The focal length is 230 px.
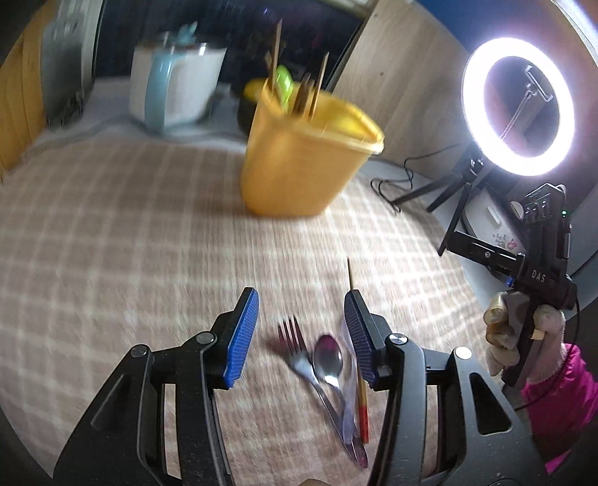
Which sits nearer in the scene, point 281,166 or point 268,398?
point 268,398

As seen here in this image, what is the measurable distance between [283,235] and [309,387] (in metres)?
0.177

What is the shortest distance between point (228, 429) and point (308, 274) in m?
0.187

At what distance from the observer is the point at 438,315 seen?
311 millimetres

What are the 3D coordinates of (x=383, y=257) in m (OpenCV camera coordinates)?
(0.128, 0.032, 0.336)

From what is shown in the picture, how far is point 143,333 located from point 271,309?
12.8cm

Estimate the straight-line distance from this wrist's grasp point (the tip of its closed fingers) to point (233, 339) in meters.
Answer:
0.059

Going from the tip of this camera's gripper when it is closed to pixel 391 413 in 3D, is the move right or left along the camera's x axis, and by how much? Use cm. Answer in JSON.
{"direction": "right", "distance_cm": 2.5}

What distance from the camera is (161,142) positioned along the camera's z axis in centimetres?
29.3

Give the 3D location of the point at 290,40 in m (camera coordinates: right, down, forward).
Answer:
(-0.022, -0.457, 0.395)

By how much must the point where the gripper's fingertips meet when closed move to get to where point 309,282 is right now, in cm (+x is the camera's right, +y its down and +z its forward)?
(1.1, 1.7, 12.8)

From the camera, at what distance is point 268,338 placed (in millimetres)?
202

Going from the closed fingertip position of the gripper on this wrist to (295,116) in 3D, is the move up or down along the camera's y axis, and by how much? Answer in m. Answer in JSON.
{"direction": "up", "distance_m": 0.139}

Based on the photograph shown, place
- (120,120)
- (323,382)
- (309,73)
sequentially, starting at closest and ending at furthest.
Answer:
(323,382)
(120,120)
(309,73)

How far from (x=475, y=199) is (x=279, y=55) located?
2.213ft

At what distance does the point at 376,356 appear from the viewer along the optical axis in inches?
2.75

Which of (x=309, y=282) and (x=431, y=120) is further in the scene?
(x=431, y=120)

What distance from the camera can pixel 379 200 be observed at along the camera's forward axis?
1.421 feet

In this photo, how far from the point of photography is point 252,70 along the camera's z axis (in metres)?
0.445

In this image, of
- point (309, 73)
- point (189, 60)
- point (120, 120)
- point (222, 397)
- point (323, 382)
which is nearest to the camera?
point (222, 397)

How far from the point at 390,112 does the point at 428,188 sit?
0.753 ft

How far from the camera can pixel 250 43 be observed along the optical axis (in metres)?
0.382

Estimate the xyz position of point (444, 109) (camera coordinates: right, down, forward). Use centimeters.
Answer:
(40.9, -36.0, 48.5)

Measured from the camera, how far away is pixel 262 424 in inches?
5.82

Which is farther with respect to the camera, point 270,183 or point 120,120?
point 120,120

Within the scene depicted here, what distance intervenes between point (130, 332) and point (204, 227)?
14.1 centimetres

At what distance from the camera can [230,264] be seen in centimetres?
23.2
